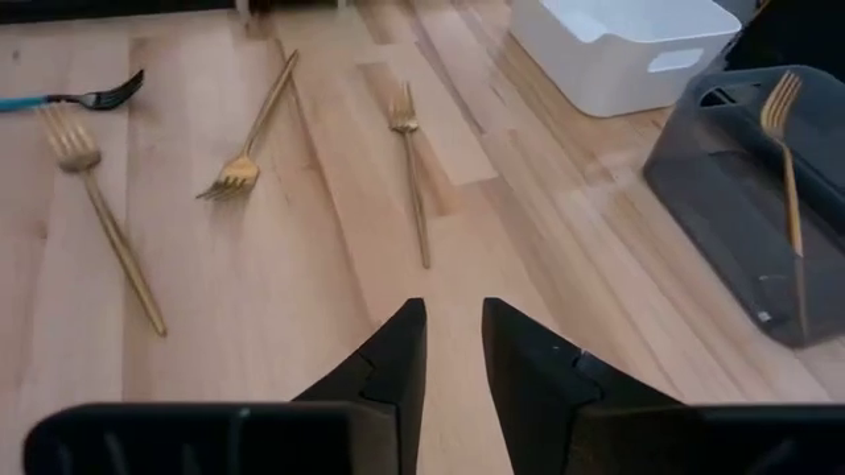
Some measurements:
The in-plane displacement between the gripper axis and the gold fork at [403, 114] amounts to 3 cm to the left and 3 cm up.
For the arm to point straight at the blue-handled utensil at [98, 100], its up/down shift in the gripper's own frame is 4 cm up.
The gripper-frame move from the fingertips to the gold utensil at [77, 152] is 26 cm to the left, 1 cm up and 22 cm forward.
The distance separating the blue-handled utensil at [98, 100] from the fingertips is 39 cm.
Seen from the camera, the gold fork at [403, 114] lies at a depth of 38 cm.
